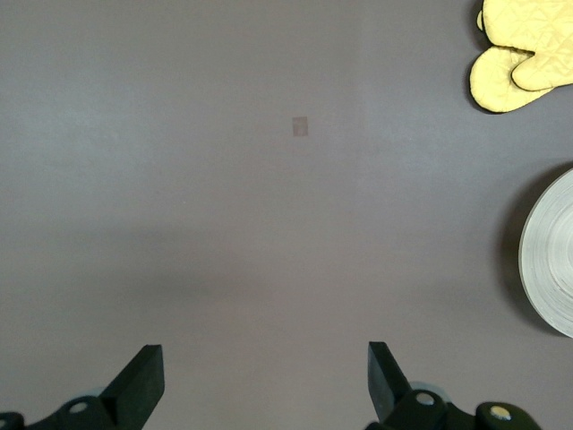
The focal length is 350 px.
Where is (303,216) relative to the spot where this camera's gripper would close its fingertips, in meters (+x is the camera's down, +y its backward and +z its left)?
(-0.066, -0.395, -0.034)

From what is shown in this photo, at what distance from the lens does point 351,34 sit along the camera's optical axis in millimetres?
527

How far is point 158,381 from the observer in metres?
0.15

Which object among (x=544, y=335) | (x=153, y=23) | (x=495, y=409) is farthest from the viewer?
(x=544, y=335)

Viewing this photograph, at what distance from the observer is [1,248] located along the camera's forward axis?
1.874 ft

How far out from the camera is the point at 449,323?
580 mm

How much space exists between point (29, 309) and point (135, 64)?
445 millimetres

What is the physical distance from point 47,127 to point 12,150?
0.07 metres

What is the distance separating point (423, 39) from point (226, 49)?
11.86 inches

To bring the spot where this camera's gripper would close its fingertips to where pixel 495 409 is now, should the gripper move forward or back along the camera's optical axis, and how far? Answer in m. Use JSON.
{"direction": "back", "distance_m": 0.068}

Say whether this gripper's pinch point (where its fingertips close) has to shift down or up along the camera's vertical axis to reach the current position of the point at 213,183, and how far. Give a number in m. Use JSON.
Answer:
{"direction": "up", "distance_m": 0.119}

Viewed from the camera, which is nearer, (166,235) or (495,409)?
(495,409)

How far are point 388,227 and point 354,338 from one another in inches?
7.64

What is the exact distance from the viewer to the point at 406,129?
1.782 feet

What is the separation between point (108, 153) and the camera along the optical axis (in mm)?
552

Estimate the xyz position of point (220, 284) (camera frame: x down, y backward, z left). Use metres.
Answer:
(0.108, -0.575, 0.114)

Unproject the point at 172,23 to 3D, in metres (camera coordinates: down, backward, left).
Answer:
(-0.299, -0.527, 0.179)

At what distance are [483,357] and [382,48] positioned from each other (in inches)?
21.11

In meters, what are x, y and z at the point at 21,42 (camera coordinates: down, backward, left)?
(-0.272, -0.532, 0.414)

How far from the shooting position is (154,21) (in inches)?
20.77

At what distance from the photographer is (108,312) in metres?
0.58

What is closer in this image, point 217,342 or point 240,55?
point 240,55

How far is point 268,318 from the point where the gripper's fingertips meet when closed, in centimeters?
43.0

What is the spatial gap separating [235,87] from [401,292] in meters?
0.42

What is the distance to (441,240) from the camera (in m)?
0.56

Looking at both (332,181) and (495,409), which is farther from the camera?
(332,181)

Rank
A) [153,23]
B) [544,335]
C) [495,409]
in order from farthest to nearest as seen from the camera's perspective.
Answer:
[544,335]
[153,23]
[495,409]
